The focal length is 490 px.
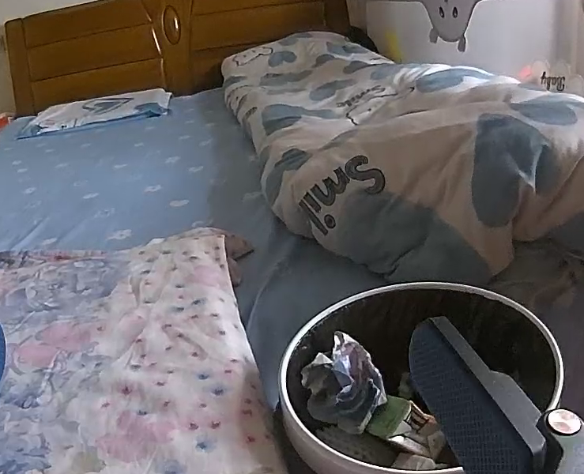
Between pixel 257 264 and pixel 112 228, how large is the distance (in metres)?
0.341

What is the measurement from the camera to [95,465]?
27.0 cm

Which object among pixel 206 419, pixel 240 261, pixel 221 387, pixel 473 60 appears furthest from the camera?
pixel 473 60

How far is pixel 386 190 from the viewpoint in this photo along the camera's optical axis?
0.560 metres

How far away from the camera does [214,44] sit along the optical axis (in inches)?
87.46

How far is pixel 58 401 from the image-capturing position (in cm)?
32.7

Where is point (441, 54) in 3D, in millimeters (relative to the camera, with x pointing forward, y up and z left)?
(1476, 579, -511)

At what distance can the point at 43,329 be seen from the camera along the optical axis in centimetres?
42.2

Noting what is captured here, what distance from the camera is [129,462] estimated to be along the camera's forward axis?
0.897ft

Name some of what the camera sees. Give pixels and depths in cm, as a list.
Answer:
- trash bin [394,358]: 42.6 cm
- round bin [360,465]: 24.7 cm

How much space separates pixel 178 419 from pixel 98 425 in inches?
2.28

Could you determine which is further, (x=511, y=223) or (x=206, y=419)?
(x=511, y=223)

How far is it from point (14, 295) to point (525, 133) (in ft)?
1.988

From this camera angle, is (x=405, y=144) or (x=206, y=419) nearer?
(x=206, y=419)

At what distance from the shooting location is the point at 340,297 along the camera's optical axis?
57.1 centimetres

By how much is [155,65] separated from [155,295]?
6.651ft

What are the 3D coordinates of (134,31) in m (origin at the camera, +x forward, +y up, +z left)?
(2.139, 1.004, 0.751)

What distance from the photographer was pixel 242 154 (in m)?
1.227
